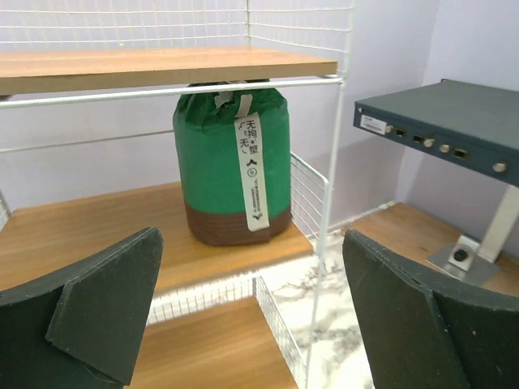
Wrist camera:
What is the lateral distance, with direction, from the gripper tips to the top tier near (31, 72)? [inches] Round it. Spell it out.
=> Left by five inches.
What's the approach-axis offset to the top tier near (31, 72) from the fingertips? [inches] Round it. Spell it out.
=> Three inches.
